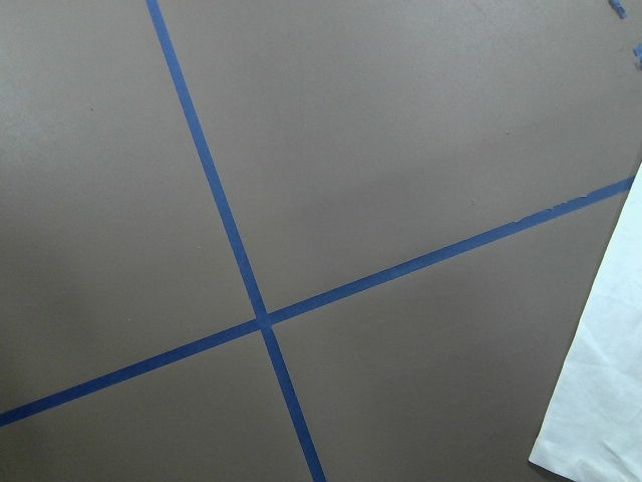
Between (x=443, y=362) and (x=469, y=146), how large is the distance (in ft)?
0.616

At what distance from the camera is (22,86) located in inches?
16.38

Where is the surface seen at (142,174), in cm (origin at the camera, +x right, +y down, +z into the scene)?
(-15.5, -6.1, 40.7)

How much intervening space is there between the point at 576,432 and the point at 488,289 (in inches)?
5.29

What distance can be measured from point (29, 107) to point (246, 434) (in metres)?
0.342

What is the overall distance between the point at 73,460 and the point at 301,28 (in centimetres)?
41.6

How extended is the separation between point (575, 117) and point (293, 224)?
26.7cm

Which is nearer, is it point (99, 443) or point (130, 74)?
point (99, 443)

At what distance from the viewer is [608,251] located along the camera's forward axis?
39.9 centimetres

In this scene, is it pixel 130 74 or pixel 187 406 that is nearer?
pixel 187 406

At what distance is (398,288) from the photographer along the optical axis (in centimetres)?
39.5

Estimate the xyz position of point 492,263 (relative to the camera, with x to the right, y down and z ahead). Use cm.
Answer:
(14.5, 1.7, 39.8)

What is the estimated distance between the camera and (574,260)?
398mm

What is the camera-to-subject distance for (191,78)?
417mm

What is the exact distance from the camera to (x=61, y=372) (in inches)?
15.20

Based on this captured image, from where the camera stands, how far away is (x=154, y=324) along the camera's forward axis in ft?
1.282

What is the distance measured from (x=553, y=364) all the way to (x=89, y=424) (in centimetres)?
38.5

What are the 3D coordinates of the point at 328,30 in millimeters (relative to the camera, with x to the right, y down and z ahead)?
(6, -193, 424)

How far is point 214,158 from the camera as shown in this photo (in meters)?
0.409

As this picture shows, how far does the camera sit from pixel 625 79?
0.418 meters
